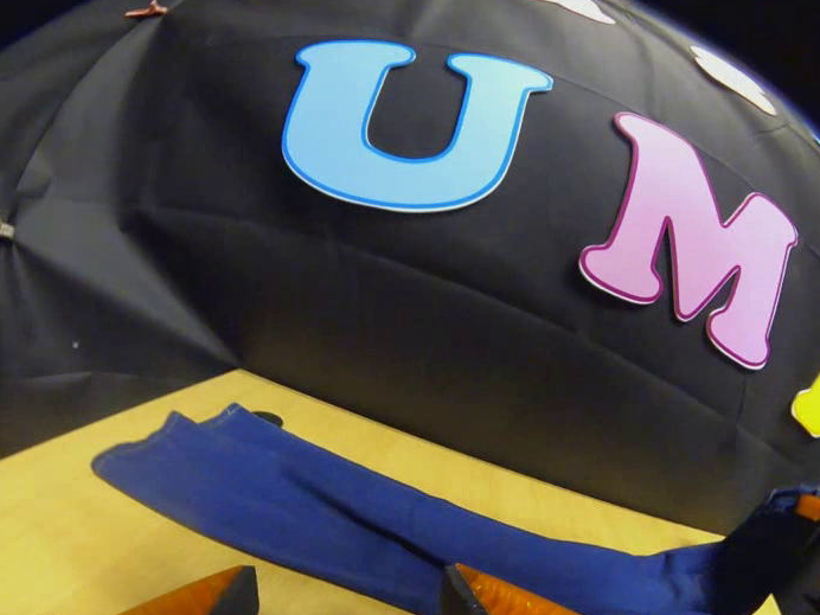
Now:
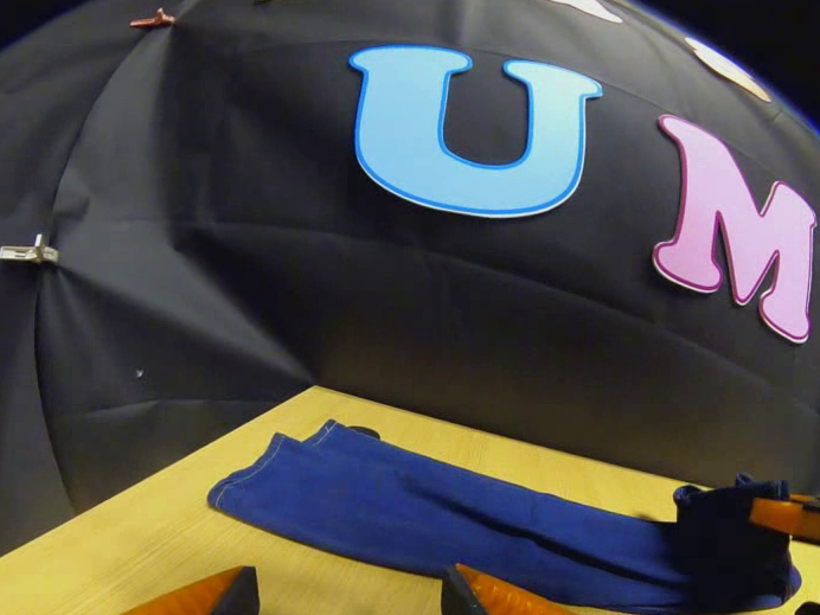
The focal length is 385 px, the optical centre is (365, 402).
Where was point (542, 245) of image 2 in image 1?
[458, 243]
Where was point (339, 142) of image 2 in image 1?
[270, 133]
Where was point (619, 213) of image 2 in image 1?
[548, 213]
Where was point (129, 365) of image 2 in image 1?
[67, 337]
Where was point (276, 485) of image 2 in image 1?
[159, 461]
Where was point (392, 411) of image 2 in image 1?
[307, 401]
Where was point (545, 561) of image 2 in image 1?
[409, 567]
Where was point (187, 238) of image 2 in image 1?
[132, 221]
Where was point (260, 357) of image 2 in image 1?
[188, 337]
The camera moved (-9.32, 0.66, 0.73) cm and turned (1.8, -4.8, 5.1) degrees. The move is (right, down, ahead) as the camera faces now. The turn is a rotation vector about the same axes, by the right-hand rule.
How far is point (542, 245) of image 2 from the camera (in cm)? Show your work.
In image 1: (458, 243)
Lens distortion: too large to triangulate
Estimated depth ≈ 39.0 cm
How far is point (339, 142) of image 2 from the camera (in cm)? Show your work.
In image 1: (270, 133)
Lens distortion: too large to triangulate
Estimated depth ≈ 40.2 cm
